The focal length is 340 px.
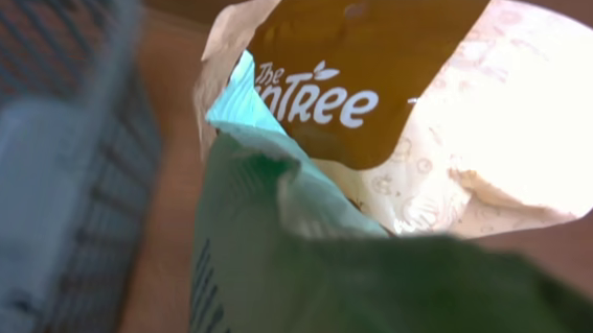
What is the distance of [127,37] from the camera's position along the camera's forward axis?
9.58 inches

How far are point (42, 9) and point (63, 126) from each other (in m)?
0.206

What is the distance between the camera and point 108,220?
0.319 metres

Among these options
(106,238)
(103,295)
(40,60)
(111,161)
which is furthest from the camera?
(40,60)

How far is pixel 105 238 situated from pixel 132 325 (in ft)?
0.599

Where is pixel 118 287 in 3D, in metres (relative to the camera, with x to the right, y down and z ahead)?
(-0.211, 0.144, 0.397)

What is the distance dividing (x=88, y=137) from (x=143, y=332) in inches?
12.89

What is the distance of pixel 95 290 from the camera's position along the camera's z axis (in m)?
0.329

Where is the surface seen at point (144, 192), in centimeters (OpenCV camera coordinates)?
(-19.2, 3.3, 42.9)

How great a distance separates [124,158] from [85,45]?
0.411ft

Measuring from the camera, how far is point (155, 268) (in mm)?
461

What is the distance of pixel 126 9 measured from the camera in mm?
248

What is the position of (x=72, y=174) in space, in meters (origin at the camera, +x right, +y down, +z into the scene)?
(-0.143, 0.005, 0.216)

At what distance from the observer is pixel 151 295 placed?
0.450 metres

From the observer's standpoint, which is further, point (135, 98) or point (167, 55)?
point (167, 55)

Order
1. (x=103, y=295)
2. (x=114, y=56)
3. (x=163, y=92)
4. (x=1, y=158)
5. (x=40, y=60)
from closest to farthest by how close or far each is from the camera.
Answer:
1. (x=114, y=56)
2. (x=103, y=295)
3. (x=40, y=60)
4. (x=1, y=158)
5. (x=163, y=92)

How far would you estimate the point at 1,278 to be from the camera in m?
0.394

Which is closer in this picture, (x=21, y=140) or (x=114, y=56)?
(x=114, y=56)

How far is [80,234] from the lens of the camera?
0.267 meters

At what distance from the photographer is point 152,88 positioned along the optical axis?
542 millimetres

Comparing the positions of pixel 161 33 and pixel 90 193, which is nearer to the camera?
pixel 90 193

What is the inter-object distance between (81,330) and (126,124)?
0.200m

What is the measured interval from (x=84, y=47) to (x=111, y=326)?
0.342 meters
